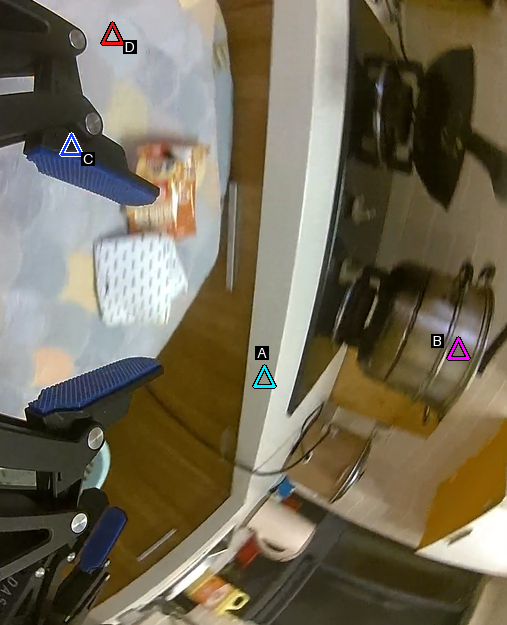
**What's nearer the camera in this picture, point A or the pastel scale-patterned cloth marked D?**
pastel scale-patterned cloth marked D

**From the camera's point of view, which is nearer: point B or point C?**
point C

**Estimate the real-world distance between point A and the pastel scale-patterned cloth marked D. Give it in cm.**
45.3

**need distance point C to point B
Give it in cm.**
60.2

